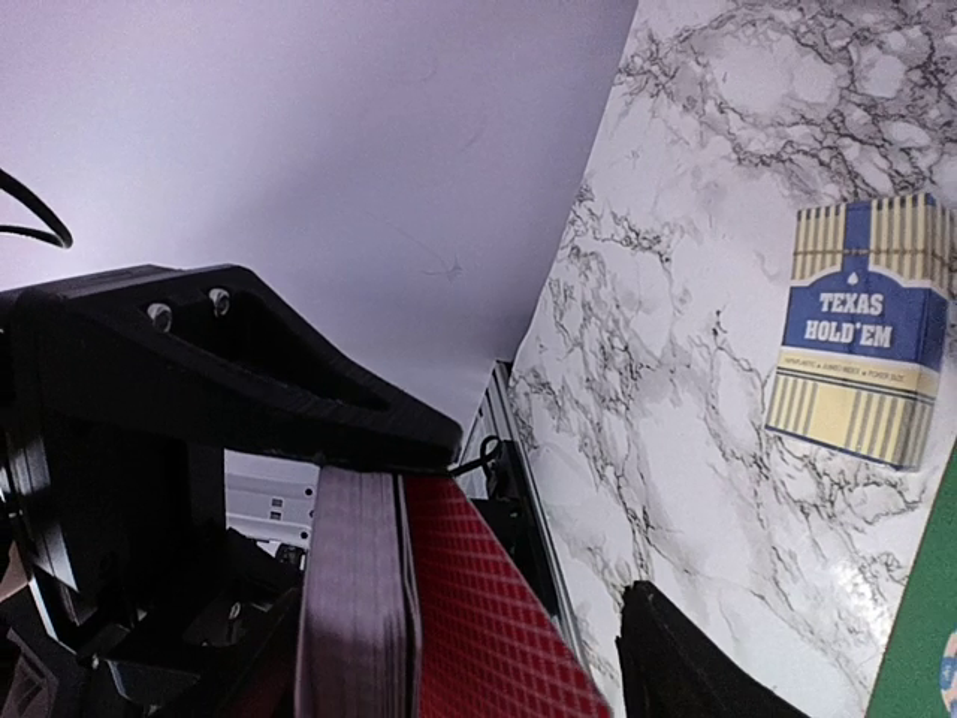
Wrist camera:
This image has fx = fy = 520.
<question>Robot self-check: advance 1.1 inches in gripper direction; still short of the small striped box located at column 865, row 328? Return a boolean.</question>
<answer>true</answer>
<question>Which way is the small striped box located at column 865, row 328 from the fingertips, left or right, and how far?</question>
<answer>13.4 centimeters right.</answer>
